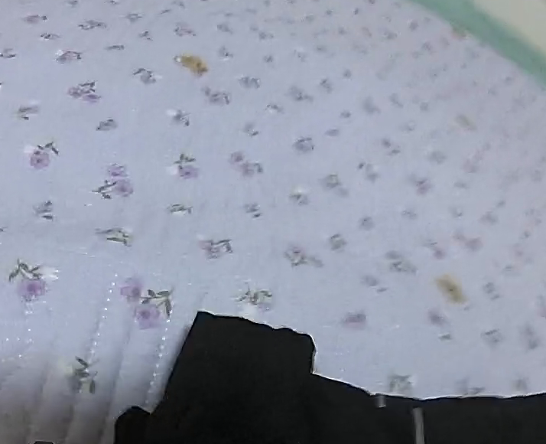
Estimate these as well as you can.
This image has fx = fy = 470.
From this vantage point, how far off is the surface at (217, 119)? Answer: About 0.242 m.
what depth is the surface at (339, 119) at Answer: About 0.295 m.
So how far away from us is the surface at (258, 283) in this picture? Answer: About 0.173 m.
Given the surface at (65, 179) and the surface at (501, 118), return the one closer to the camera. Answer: The surface at (65, 179).
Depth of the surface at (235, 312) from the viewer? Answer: About 0.159 m.
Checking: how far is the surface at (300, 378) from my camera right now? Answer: About 0.138 m.
